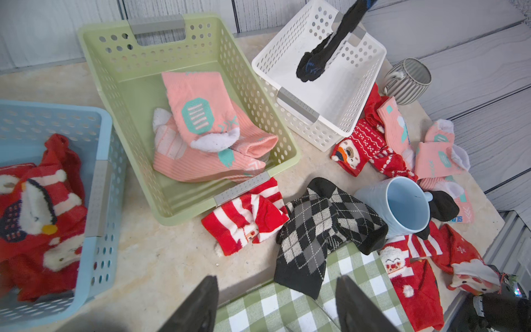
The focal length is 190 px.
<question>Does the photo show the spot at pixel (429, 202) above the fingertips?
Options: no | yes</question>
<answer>yes</answer>
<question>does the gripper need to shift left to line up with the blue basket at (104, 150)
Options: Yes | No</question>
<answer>Yes</answer>
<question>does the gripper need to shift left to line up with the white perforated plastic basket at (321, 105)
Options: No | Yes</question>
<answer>No</answer>
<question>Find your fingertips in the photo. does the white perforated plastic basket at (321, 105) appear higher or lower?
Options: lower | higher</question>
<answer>higher</answer>
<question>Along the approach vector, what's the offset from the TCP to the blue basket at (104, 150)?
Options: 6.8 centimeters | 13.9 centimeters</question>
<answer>13.9 centimeters</answer>
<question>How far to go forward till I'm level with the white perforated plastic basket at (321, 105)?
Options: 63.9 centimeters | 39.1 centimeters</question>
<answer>39.1 centimeters</answer>
